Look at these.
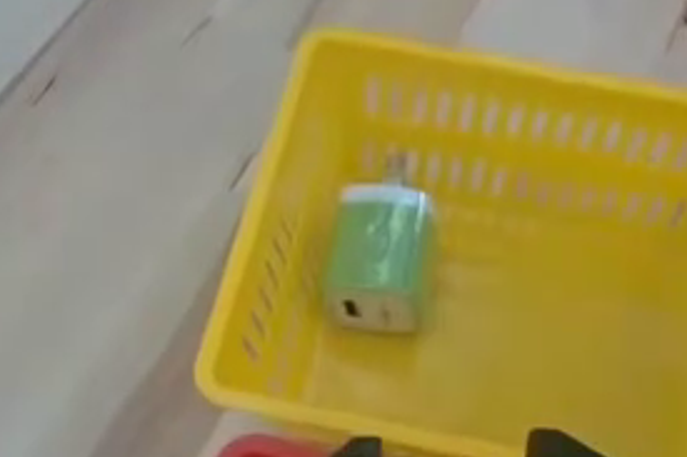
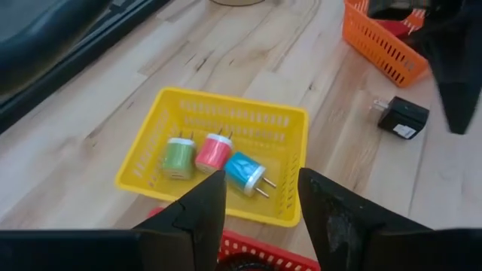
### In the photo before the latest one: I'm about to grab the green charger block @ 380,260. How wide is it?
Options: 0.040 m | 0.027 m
0.027 m

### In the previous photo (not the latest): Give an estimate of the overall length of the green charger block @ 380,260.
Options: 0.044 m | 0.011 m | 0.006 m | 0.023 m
0.044 m

